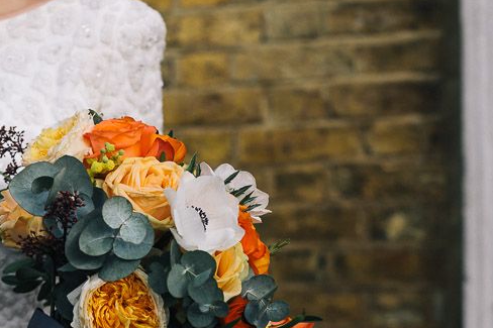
Operator: how wide is the orange rose at x=145, y=187, more than 0.05 m?
A) Yes
B) No
Robot: A
Operator: Estimate the camera's range to the orange rose at x=145, y=187.
A) 1.3 m
B) 10.2 m
C) 2.6 m
D) 5.1 m
Robot: A
